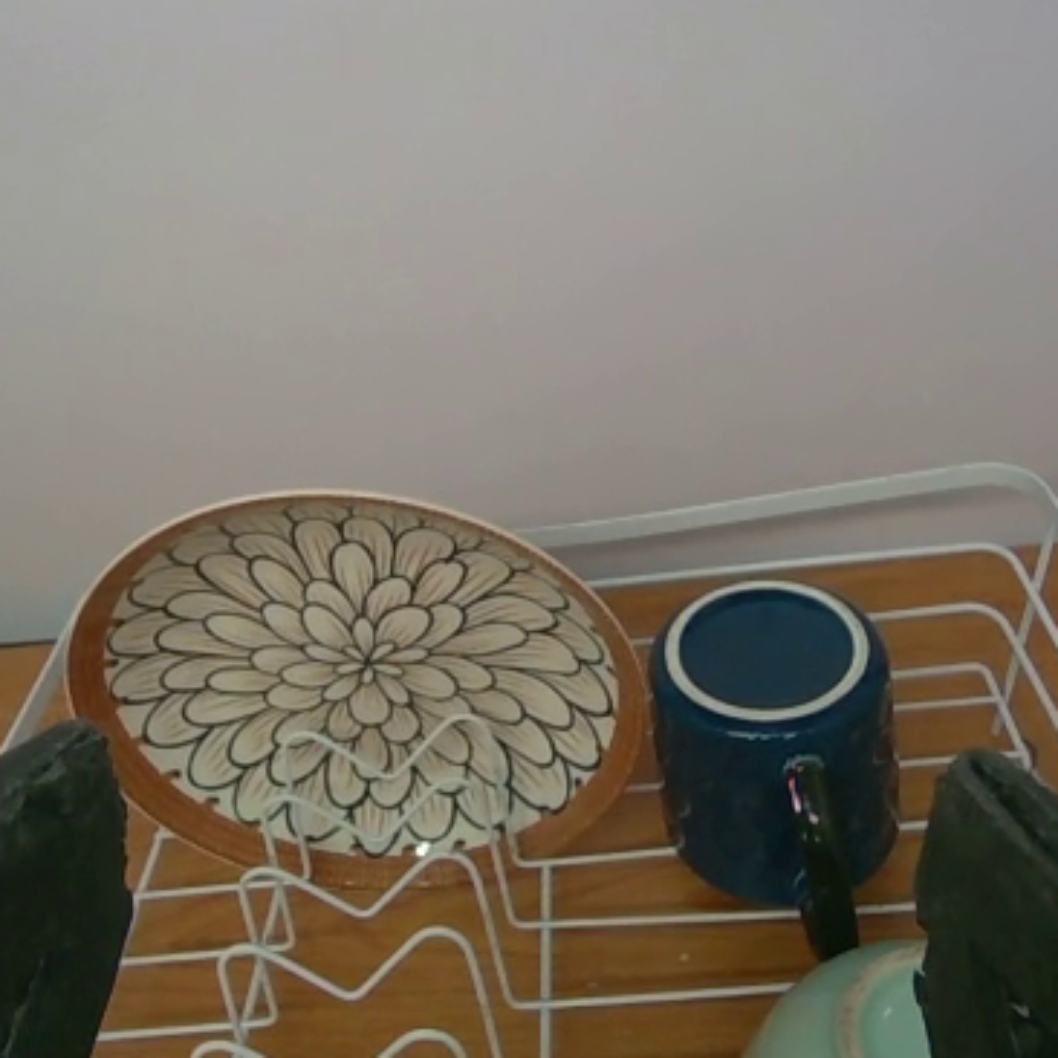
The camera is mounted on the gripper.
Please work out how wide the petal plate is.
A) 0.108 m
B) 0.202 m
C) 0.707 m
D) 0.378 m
B) 0.202 m
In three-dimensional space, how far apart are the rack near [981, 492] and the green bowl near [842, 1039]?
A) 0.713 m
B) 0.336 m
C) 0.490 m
B) 0.336 m
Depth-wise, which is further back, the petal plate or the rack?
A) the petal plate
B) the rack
B) the rack
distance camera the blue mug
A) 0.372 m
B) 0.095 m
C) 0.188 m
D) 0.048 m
A) 0.372 m
